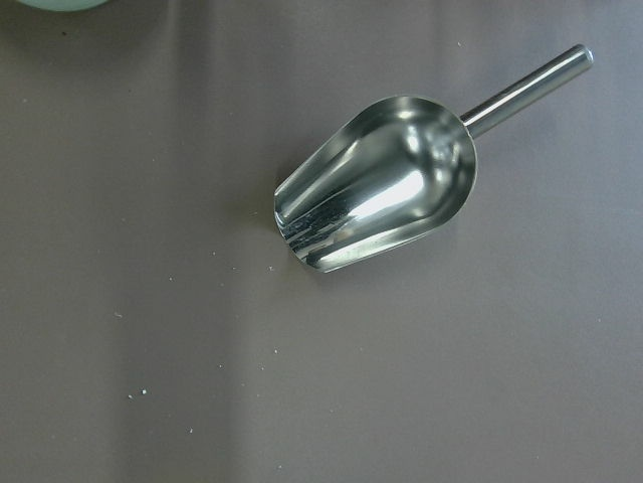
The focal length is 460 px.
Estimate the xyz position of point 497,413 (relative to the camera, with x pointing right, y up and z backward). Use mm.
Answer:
(135, -133, -358)

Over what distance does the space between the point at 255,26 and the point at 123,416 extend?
1.019ft

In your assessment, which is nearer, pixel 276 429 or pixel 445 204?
pixel 445 204

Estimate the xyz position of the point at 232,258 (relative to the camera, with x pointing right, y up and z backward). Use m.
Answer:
(-0.068, -0.014, -0.352)

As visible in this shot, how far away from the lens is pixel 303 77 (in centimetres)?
35.6

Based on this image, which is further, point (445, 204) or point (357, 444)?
point (357, 444)

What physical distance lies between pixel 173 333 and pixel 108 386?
0.06m

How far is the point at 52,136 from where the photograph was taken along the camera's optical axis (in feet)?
1.14

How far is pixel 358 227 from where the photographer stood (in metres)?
0.33

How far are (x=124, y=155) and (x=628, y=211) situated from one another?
0.39m

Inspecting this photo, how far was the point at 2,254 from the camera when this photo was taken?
34.6cm

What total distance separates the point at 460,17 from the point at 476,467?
0.35 metres

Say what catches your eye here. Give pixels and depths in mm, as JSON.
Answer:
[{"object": "shiny metal scoop", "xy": [387, 196], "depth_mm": 329}]

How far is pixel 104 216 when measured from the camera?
1.145 ft

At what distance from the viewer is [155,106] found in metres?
0.35

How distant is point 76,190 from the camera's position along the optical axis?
0.35 m

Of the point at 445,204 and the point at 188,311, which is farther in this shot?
the point at 188,311

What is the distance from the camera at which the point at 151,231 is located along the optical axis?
0.35 metres
